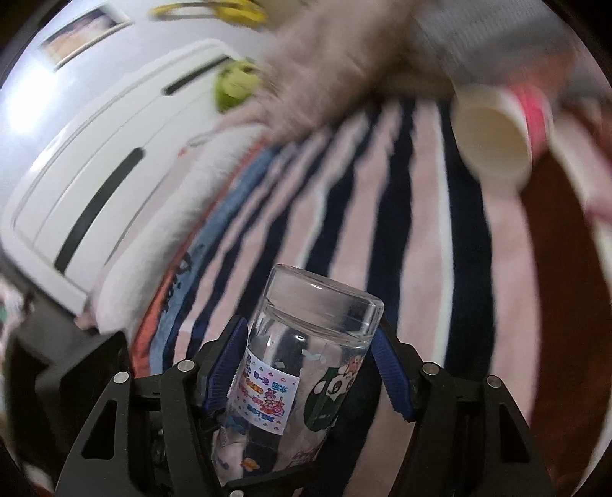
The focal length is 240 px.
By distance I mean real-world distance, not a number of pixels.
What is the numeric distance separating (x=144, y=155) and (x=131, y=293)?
2.118 ft

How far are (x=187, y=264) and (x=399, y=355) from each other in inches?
14.96

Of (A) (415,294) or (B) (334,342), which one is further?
(A) (415,294)

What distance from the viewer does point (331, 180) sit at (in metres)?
0.289

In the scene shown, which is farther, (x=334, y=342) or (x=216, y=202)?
(x=216, y=202)

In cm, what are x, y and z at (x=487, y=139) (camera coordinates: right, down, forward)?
(14.5, -9.6, 12.6)

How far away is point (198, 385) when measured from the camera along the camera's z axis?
0.066 meters

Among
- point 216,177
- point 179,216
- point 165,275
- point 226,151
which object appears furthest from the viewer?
point 226,151

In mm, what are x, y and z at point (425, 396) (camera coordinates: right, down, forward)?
(41, 47, 63)

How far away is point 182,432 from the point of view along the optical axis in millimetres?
43

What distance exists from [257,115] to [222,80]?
545 millimetres

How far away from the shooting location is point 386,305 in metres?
0.164

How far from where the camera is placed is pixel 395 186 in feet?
0.727

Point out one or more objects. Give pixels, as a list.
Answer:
- paper cup (493, 133)
- white cabinet (87, 172)

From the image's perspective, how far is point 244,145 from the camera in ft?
1.684

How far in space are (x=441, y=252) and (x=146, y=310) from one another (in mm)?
411

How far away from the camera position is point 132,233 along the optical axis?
19.67 inches

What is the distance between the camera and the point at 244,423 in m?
0.084
